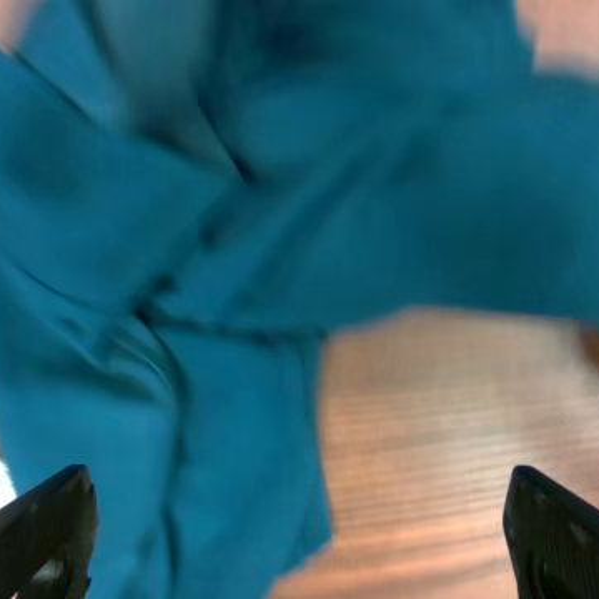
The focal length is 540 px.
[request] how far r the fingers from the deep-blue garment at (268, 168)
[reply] Roughly 7.7 inches.
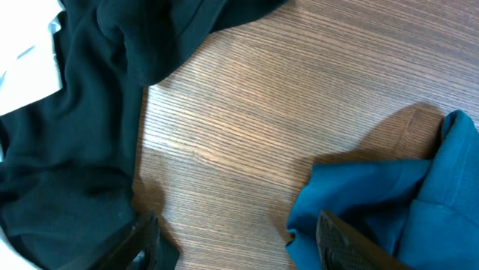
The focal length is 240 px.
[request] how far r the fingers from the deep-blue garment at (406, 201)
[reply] Roughly 6.9 inches.
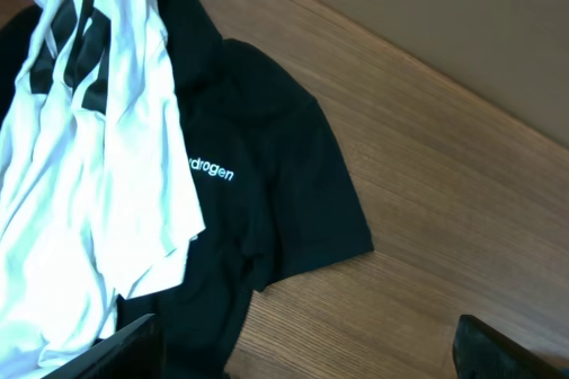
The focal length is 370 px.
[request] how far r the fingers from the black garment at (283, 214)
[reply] Roughly 10.6 inches.
